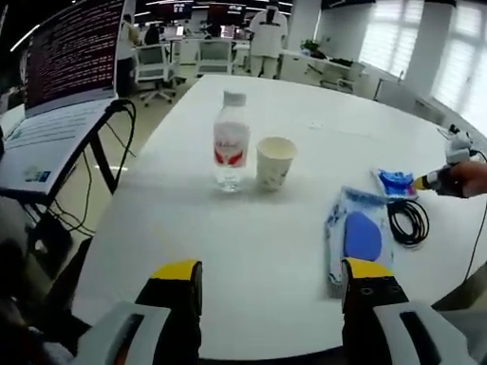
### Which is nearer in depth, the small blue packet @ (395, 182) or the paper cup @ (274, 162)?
The paper cup

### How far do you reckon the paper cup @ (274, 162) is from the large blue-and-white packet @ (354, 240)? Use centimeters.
18.5 cm

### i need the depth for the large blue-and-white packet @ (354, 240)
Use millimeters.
301 mm

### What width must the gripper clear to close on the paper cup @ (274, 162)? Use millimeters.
55 mm

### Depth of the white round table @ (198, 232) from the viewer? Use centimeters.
28.2 cm

